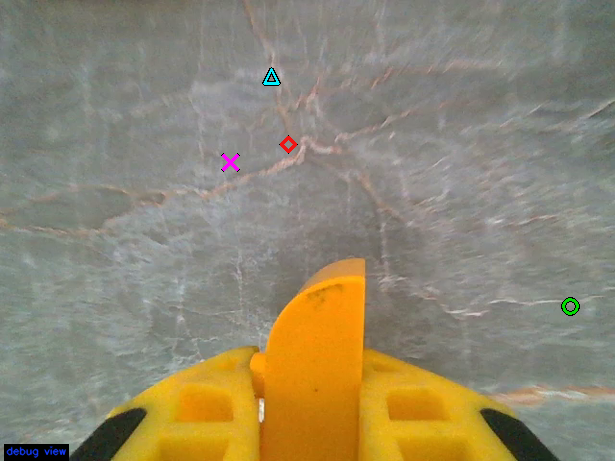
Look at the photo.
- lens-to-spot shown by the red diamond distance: 13.0 cm
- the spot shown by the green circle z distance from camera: 11.8 cm
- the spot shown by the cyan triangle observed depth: 13.1 cm
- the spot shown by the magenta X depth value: 13.3 cm
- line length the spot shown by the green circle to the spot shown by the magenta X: 12.1 cm
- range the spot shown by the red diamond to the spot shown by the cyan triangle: 2.5 cm
